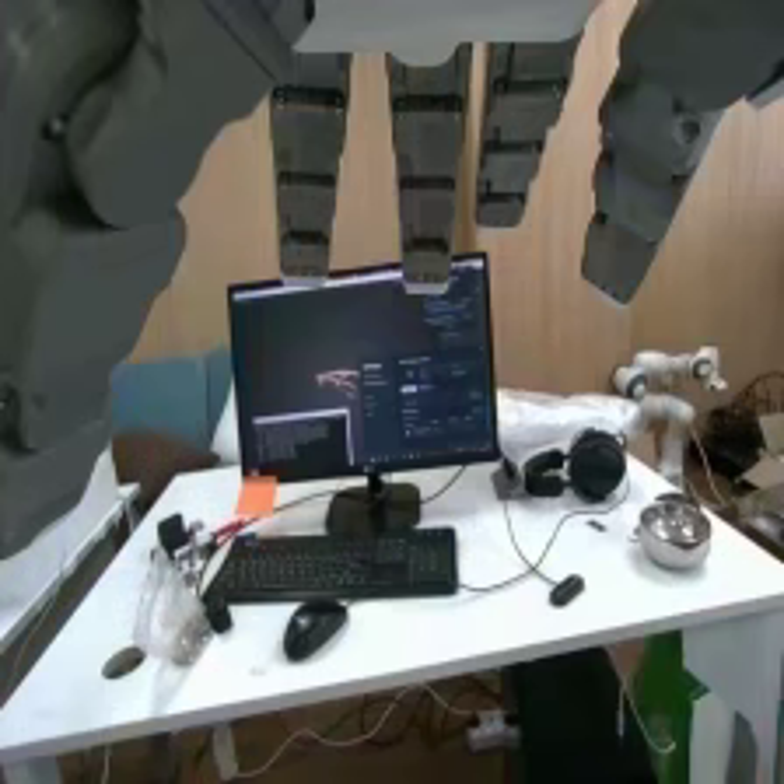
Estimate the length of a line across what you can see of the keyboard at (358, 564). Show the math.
Physical size ≈ 44.3 cm
Edge pixels: (213, 575), (458, 558)
Size in pixels = √((458 − 213)² + (575 − 558)²) = 246 px
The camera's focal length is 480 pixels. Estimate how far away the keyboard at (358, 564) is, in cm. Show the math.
Distance = focal length × physical size / size in pixels = 480 × 44.3 / 246 = 86.4 cm
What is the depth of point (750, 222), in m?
2.837
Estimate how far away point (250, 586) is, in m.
0.835
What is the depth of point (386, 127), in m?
2.546
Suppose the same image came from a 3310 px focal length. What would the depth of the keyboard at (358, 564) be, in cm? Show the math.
Distance = focal length × physical size / size in pixels = 3310 × 44.3 / 246 = 596.1 cm
